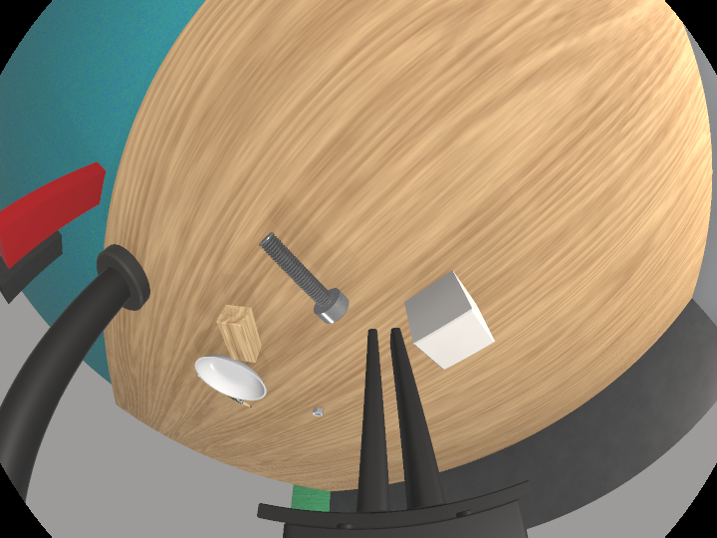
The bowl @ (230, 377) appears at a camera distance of 321 millimetres.
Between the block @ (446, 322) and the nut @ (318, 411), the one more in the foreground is the block.
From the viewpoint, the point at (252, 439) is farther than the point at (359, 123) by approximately 340 millimetres.
